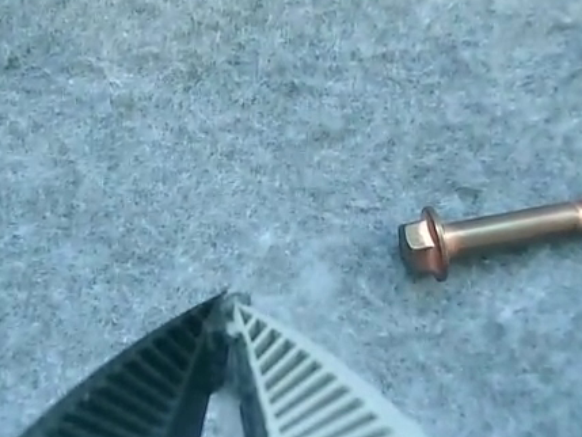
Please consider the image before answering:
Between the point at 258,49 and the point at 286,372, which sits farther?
the point at 258,49

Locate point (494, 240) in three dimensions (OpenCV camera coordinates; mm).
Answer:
(55, 6, 169)

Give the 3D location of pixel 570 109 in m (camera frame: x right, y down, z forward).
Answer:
(0.078, -0.031, 0.177)

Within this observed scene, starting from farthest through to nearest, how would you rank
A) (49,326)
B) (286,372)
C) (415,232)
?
(49,326), (415,232), (286,372)

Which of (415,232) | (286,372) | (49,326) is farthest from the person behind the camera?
(49,326)

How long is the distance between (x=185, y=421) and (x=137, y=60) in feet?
0.413

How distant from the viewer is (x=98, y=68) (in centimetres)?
19.2

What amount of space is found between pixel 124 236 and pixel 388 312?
0.083m

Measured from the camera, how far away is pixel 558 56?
0.587 ft

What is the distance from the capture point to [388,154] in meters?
0.181

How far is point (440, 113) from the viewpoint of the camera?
18.0cm

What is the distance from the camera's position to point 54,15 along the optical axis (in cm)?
19.5

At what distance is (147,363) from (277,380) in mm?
23

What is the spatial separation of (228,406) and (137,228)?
2.36 inches

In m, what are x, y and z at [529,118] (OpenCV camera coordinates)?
(0.067, -0.028, 0.178)

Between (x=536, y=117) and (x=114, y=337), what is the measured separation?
0.139m

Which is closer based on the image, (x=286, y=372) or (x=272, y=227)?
(x=286, y=372)

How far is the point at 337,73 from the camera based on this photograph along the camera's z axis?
0.184 metres

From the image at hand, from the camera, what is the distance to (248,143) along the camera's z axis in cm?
18.5

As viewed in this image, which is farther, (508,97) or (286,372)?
(508,97)

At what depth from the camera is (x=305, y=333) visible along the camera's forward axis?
17.9 cm

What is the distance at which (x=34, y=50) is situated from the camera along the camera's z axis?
0.638 feet

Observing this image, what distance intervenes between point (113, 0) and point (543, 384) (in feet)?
0.562
